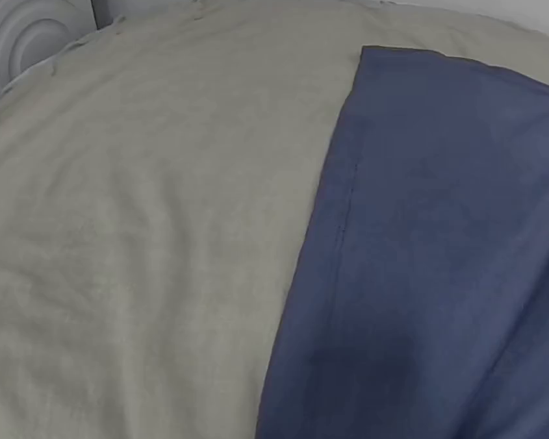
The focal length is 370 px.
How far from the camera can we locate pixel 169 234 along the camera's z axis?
204 mm

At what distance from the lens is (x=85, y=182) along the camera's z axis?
0.267 meters

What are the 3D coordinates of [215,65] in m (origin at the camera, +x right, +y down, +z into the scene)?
(-0.074, -0.181, 0.419)

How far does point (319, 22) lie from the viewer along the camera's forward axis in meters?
0.563

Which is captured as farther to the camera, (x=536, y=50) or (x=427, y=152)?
(x=536, y=50)

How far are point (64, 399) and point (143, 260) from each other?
0.080 metres

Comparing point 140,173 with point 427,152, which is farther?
point 140,173

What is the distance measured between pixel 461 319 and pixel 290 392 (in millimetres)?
87

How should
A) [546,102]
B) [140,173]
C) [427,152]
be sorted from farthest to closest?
[546,102] > [140,173] > [427,152]

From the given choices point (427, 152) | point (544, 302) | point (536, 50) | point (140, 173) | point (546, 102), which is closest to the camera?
point (544, 302)

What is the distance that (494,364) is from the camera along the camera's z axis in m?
0.131

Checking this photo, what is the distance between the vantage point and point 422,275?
0.174 m

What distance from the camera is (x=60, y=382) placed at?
14.6 cm

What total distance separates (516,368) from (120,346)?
180mm

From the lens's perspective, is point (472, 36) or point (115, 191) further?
point (472, 36)

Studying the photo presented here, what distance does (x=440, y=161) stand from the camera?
227mm

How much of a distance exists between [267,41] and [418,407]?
0.476 meters

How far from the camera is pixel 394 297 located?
167mm

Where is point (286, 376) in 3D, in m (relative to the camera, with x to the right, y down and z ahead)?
(0.003, 0.062, 0.139)

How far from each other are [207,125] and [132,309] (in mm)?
173

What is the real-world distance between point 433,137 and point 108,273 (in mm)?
225

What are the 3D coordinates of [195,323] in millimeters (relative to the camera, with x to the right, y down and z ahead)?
(-36, 44, 158)

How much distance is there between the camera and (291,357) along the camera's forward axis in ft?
0.473
